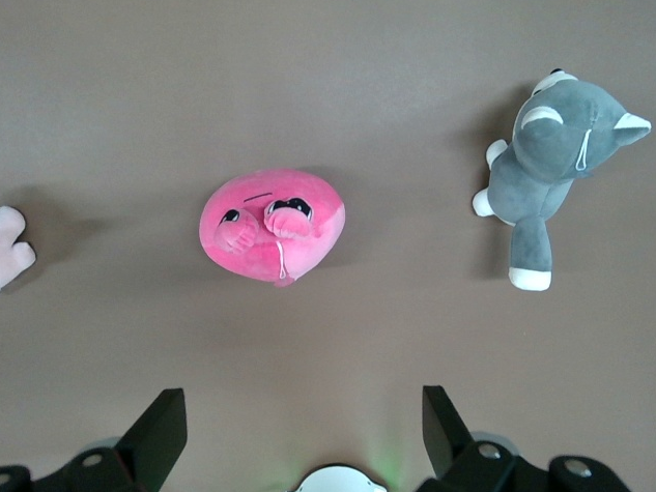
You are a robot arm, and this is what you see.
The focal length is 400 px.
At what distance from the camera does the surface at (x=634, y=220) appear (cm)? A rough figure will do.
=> 61 cm.
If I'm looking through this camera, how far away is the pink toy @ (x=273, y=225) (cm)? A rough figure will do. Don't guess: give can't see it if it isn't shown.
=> 42 cm.
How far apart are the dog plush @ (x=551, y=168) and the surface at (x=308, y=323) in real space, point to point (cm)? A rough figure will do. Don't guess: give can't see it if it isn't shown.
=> 41 cm.
